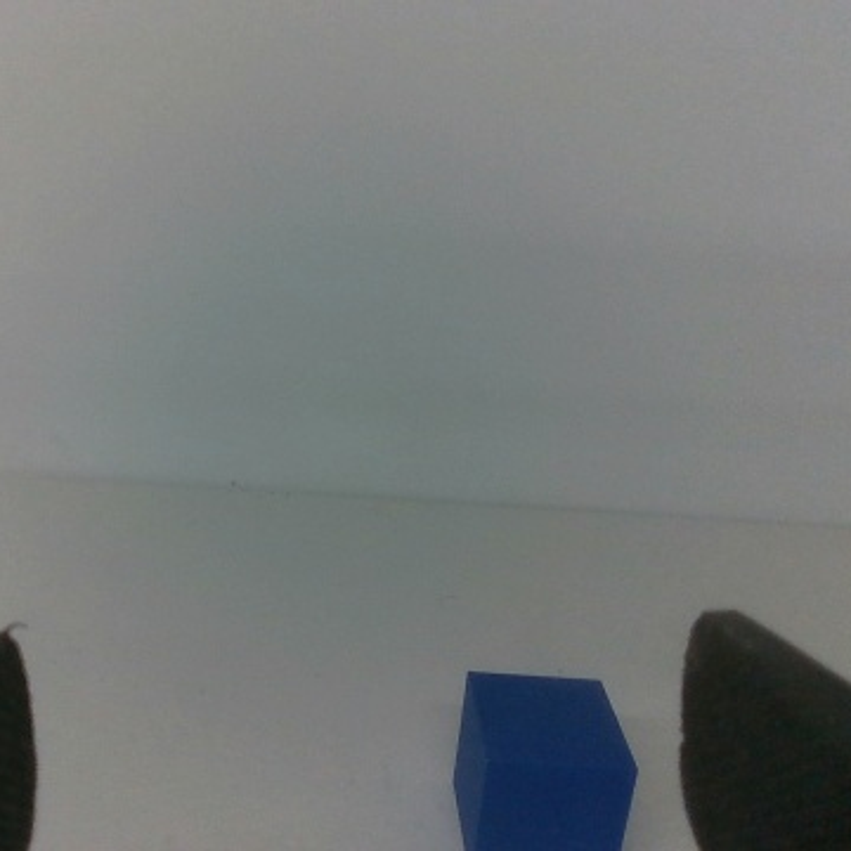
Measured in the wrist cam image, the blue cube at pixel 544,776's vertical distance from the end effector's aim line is 16 cm down.
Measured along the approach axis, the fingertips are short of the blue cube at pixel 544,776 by 19 cm.
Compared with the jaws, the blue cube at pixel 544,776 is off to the right.
